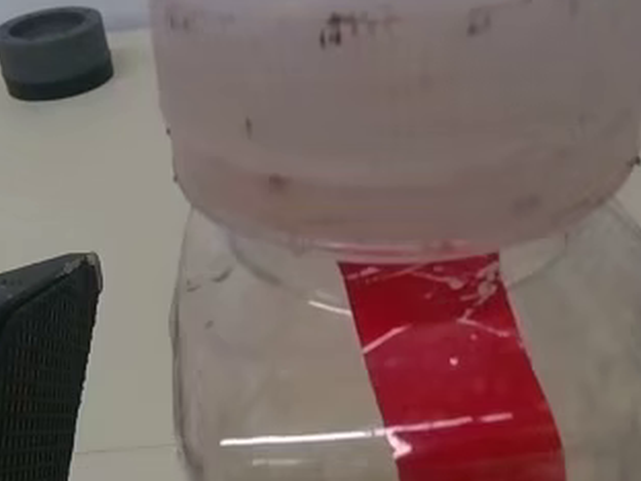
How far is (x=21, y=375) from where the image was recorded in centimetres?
7.4

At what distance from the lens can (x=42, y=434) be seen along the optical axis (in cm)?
7.9

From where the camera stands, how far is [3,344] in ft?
0.231

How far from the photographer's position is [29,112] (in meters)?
0.455

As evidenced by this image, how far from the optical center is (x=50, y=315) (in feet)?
0.270

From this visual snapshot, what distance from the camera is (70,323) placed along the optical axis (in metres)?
0.090

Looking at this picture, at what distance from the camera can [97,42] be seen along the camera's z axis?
0.470 m
